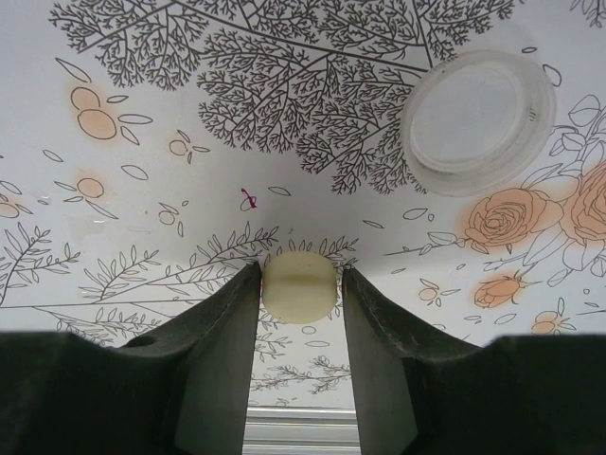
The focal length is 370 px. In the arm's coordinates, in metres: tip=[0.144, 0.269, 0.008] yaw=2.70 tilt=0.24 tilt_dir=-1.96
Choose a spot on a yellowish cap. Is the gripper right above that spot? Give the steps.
Yellowish cap: pixel (299, 284)
Spot straight below the gripper: (300, 273)
Error right in the image ≈ 0.000 m
Error up in the image ≈ 0.004 m
Image right, in the arm's axes = (cos(yaw), sin(yaw)) = (cos(2.70), sin(2.70)) = (-0.904, 0.427)
Image up, in the arm's axes = (-sin(yaw), cos(yaw)) = (-0.427, -0.904)
Move = error right × image right + error up × image up = 0.000 × (-0.904, 0.427) + 0.004 × (-0.427, -0.904) = (-0.002, -0.004) m
Goal = tip + move = (0.144, 0.269) + (-0.002, -0.004) = (0.142, 0.265) m
Distance to move = √((-0.002)² + (-0.004)²) = 0.004 m
Lined up (within 0.02 m)? 0.004 < 0.02, so yes
